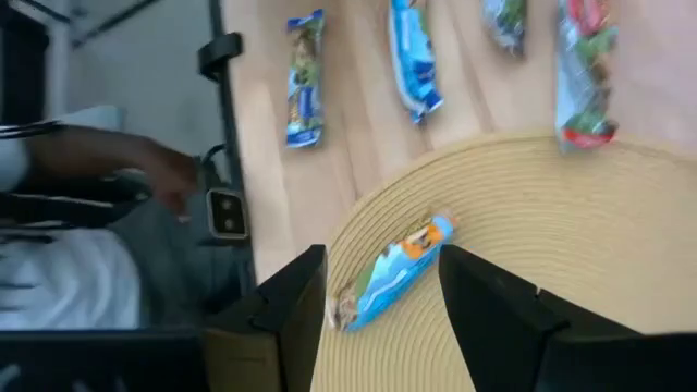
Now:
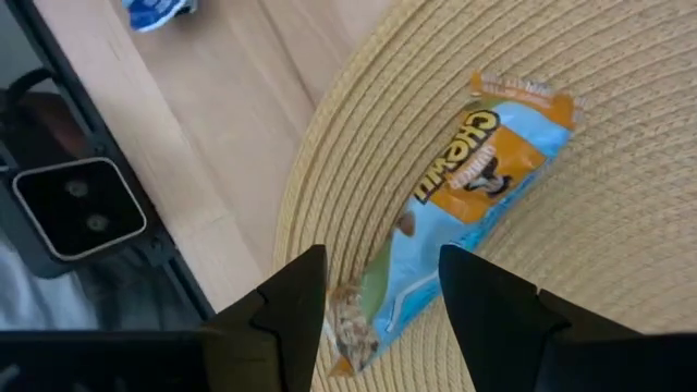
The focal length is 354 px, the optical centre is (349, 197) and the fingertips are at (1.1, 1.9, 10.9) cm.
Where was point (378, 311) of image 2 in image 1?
[361, 297]
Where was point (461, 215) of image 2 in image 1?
[409, 254]
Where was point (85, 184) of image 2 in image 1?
[228, 204]
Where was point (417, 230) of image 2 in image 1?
[388, 257]
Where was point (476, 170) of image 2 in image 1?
[418, 236]
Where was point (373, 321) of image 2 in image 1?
[358, 302]
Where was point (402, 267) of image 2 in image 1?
[378, 275]
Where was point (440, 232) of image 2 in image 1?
[398, 261]
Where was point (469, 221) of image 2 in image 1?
[412, 258]
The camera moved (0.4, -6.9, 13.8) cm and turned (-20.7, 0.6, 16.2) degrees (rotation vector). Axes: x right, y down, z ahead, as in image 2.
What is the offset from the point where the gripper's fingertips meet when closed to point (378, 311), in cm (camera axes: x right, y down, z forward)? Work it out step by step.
Match in image 1: (361, 297)
Lens distortion: small
With the camera's turn undone = (361, 297) rotated by (20.7, -0.6, -16.2) degrees = (366, 162)
Parallax in y = 162 - 311 = -149 px
Pixels from centre = 162 - 197 = -35 px
Depth = (focal length * move down - pixels from centre * move ahead) / parallax = (354 * (-6.9) - (-35) * 13.8) / (-149) = (-2442.6 - (-483)) / (-149) = -1959.6 / (-149) = 13.2 cm
Right of the camera = (x - centre x) * depth / focal length = (378 - 349) * 13.2 / 354 = 1.1 cm
Down from the camera = (y - centre y) * depth / focal length = (311 - 197) * 13.2 / 354 = 4.3 cm
From the fingertips = (right, down, depth) - fingertips = (1.1, 4.3, 13.2) - (1.1, 1.9, 10.9) = (0.0, 2.4, 2.3) cm
Between the fingers? no
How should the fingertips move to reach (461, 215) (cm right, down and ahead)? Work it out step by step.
Match in image 1: (409, 254)
Lens distortion: small
With the camera's turn undone = (409, 254) rotated by (20.7, -0.6, -16.2) degrees = (402, 107)
Parallax in y = 107 - 215 = -108 px
Pixels from centre = 107 - 197 = -90 px
Depth = (focal length * move down - pixels from centre * move ahead) / parallax = (354 * (-6.9) - (-90) * 13.8) / (-108) = (-2442.6 - (-1242)) / (-108) = -1200.6 / (-108) = 11.1 cm
Right of the camera = (x - centre x) * depth / focal length = (461 - 349) * 11.1 / 354 = 3.5 cm
Down from the camera = (y - centre y) * depth / focal length = (215 - 197) * 11.1 / 354 = 0.6 cm
From the fingertips = (right, down, depth) - fingertips = (3.5, 0.6, 11.1) - (1.1, 1.9, 10.9) = (2.4, -1.3, 0.2) cm
Between the fingers? maybe
